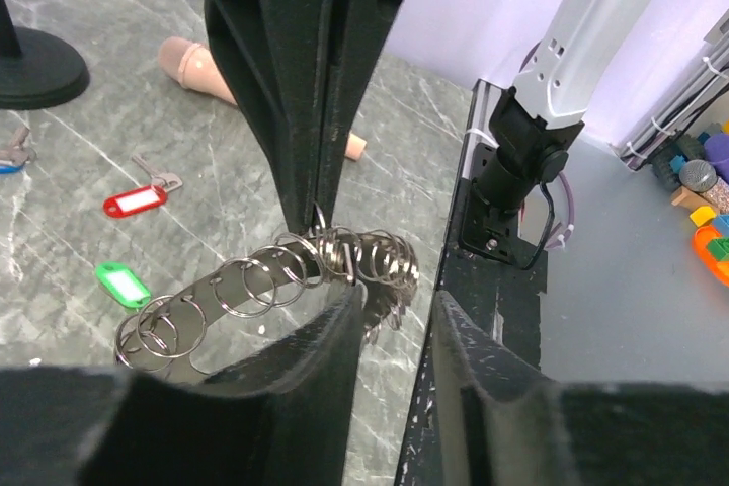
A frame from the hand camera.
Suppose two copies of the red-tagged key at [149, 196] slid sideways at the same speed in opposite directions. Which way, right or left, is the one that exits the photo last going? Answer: right
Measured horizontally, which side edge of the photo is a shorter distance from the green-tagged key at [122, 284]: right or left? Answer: left
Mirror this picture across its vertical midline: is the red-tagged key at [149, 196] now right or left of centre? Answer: right
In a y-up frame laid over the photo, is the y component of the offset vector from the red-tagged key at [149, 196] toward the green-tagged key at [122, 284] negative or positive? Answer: negative
